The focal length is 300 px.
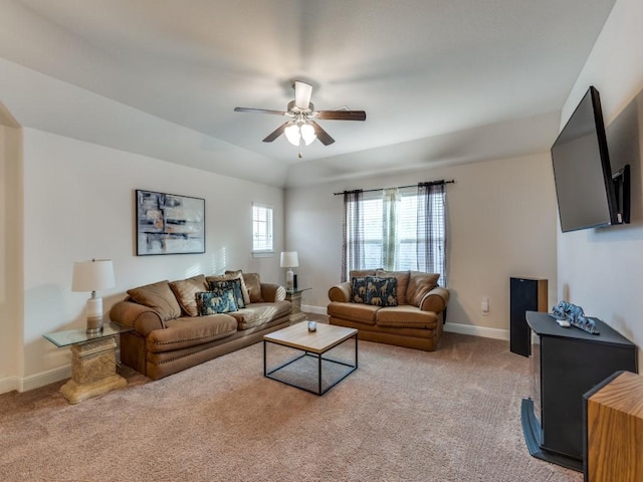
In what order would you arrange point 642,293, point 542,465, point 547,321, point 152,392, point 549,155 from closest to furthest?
point 642,293 < point 542,465 < point 547,321 < point 152,392 < point 549,155

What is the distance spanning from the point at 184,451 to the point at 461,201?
4.38m

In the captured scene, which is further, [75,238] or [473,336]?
[473,336]

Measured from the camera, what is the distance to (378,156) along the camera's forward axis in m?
4.66

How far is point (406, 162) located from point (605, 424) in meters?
4.24

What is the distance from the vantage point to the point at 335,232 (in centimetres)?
560

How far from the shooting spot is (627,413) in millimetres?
797

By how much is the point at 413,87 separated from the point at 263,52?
54.6 inches

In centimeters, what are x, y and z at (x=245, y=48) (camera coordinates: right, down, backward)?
(-56, -142, -221)

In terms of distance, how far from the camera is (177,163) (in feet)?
13.7

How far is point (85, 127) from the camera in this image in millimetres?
3105

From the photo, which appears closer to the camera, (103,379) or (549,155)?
(103,379)

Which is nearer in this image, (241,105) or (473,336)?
(241,105)

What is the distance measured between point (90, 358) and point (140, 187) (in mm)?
2052

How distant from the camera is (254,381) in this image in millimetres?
2932

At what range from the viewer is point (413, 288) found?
439cm

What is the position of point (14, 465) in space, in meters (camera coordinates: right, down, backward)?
(-1.87, 1.37, -1.83)

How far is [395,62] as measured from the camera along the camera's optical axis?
2381 mm

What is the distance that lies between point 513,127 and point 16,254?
5494mm

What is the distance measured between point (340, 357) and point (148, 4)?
3.51 metres

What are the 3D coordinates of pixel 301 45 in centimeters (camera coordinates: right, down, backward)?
(-14, -142, -218)

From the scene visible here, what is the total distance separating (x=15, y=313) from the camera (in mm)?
2854

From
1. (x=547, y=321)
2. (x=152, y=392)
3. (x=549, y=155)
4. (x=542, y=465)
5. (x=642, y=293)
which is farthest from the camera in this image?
(x=549, y=155)
